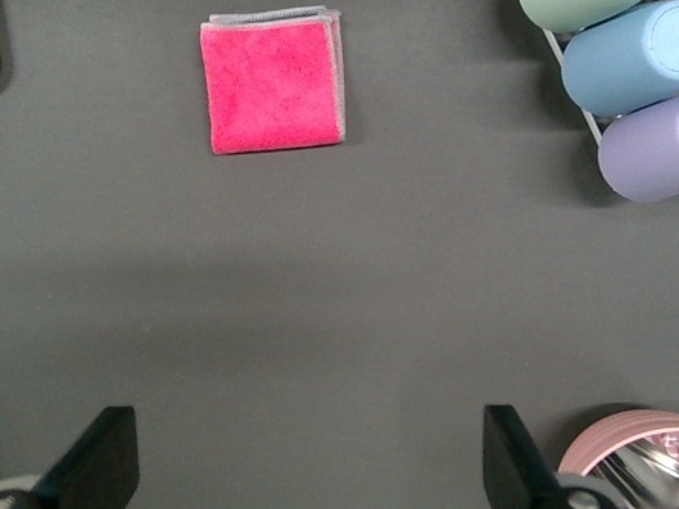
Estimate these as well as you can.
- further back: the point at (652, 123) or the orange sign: Not in view.
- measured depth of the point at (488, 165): 55.1 cm.
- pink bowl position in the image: (678, 460)
